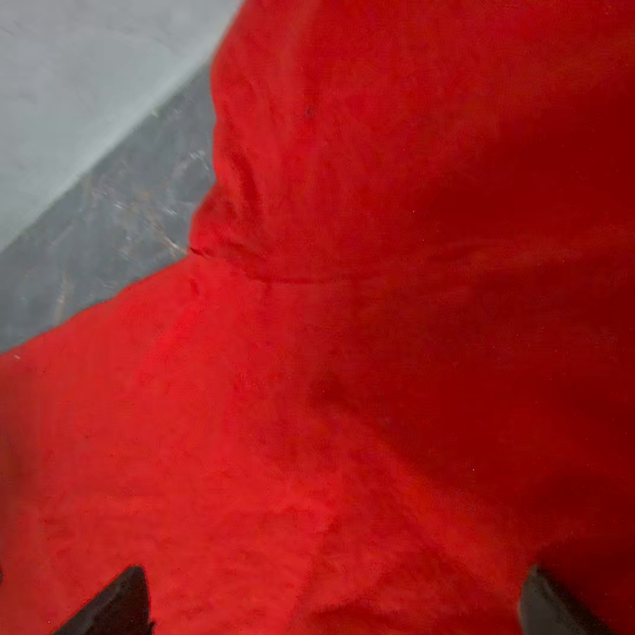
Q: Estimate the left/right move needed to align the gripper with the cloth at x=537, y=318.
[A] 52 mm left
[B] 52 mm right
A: [B] 52 mm right
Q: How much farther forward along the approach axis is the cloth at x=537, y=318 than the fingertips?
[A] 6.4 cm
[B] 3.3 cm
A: [B] 3.3 cm
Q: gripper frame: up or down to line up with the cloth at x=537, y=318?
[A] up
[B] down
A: [A] up
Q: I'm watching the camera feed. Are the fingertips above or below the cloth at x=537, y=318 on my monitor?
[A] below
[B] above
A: [A] below
